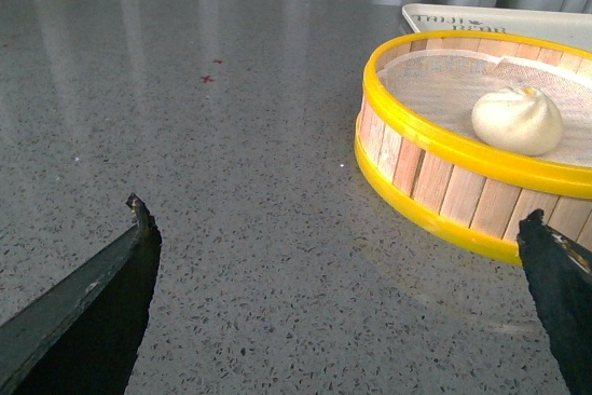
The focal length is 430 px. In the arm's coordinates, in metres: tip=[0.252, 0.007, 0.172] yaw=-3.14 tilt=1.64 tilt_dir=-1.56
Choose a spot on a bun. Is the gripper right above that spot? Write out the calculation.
Bun: pixel (517, 120)
Spot straight below the gripper: below the picture
Gap right in the picture ~ 0.134 m
Gap up in the picture ~ 0.175 m
Picture right, in the arm's axes = (cos(yaw), sin(yaw)) = (cos(-3.14), sin(-3.14)) = (-1.000, -0.002)
Picture up, in the arm's axes = (-sin(yaw), cos(yaw)) = (0.002, -1.000)
Move = gap right * picture right + gap up * picture up = 0.134 * (-1.000, -0.002) + 0.175 * (0.002, -1.000) = (-0.134, -0.175) m
New position = tip + move = (0.252, 0.007) + (-0.134, -0.175) = (0.118, -0.168) m
Length of the move = sqrt((-0.134)**2 + (-0.175)**2) = 0.220 m
Lined up (within 0.02 m)? 0.220 >= 0.02, so no
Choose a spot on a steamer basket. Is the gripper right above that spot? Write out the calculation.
Steamer basket: pixel (460, 190)
Spot straight below the gripper: below the picture
Gap right in the picture ~ 0.083 m
Gap up in the picture ~ 0.120 m
Picture right, in the arm's axes = (cos(yaw), sin(yaw)) = (cos(-3.14), sin(-3.14)) = (-1.000, -0.002)
Picture up, in the arm's axes = (-sin(yaw), cos(yaw)) = (0.002, -1.000)
Move = gap right * picture right + gap up * picture up = 0.083 * (-1.000, -0.002) + 0.120 * (0.002, -1.000) = (-0.083, -0.120) m
New position = tip + move = (0.252, 0.007) + (-0.083, -0.120) = (0.169, -0.113) m
Length of the move = sqrt((-0.083)**2 + (-0.120)**2) = 0.146 m
Lined up (within 0.02 m)? 0.146 >= 0.02, so no
